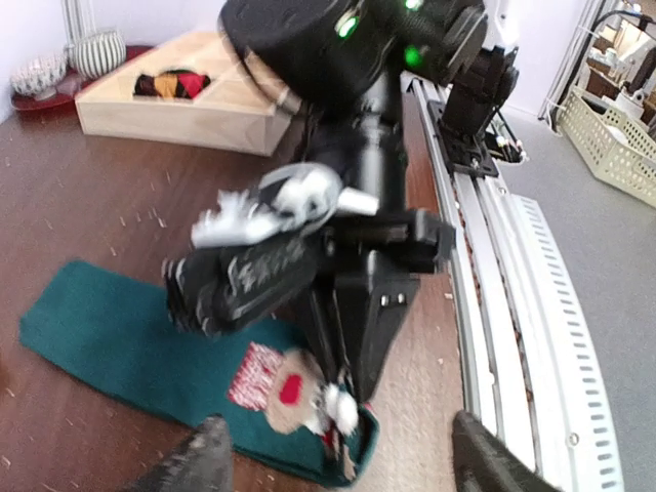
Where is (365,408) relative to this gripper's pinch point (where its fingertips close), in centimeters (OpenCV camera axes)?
(1.5, 3.3, 8.7)

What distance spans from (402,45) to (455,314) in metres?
0.190

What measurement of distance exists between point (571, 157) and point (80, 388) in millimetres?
706

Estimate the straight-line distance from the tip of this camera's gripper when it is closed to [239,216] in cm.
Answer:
7.4

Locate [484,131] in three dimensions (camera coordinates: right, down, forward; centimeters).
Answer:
(19.9, -16.8, 41.8)

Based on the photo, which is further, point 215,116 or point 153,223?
point 215,116

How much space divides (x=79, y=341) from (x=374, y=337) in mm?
192

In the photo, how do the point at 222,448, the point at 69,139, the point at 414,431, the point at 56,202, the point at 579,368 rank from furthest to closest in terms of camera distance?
the point at 69,139, the point at 56,202, the point at 579,368, the point at 414,431, the point at 222,448

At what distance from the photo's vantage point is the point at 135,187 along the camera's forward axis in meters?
0.294

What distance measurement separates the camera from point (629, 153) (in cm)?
40.2

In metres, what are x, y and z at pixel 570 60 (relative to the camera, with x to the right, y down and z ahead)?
(0.445, -0.372, 0.483)

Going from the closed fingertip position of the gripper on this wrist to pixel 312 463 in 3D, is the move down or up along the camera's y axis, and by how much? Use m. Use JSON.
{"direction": "down", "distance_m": 0.057}

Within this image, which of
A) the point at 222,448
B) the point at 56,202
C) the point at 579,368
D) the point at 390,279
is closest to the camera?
the point at 222,448

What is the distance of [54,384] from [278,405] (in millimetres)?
154

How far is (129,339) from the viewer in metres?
0.190

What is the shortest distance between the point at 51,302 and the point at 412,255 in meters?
0.253

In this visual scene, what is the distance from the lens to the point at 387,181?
172 mm

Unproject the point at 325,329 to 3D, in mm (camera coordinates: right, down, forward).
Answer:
(-6, 38, 175)

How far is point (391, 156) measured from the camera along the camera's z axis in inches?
6.87

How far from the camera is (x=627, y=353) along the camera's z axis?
0.235m

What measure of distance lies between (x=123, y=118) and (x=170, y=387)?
1.065ft

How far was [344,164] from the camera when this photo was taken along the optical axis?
0.170m

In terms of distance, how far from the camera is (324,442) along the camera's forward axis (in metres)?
0.167

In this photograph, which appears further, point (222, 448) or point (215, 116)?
point (215, 116)

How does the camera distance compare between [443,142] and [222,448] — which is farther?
[443,142]

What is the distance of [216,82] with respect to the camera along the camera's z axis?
359 mm

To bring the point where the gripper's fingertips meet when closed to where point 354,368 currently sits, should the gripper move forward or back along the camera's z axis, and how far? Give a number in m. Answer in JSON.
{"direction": "forward", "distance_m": 0.074}
